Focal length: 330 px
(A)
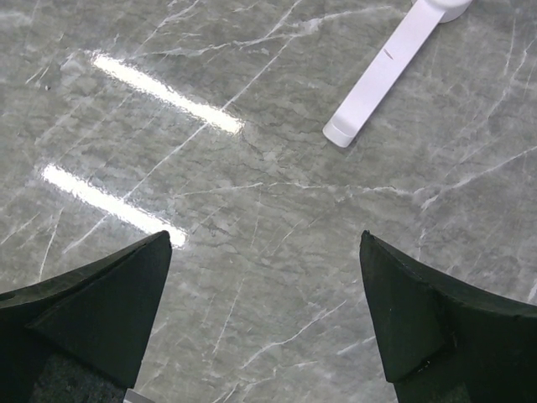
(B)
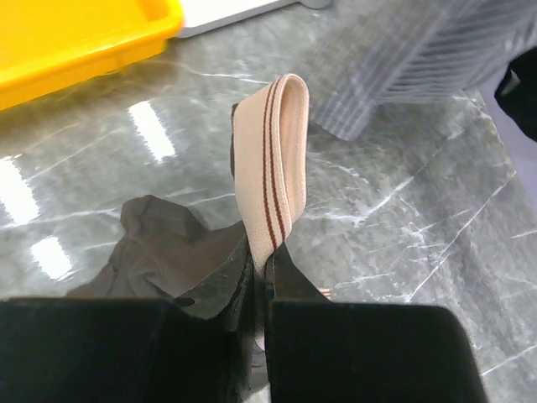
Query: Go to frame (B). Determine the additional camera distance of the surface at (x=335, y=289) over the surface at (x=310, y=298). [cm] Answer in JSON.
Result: {"answer_cm": 27.7}
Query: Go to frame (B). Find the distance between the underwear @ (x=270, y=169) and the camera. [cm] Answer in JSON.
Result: {"answer_cm": 12.1}
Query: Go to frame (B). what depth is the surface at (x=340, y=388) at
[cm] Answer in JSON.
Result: {"answer_cm": 2.9}
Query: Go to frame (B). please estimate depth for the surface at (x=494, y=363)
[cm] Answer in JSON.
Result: {"answer_cm": 41.5}
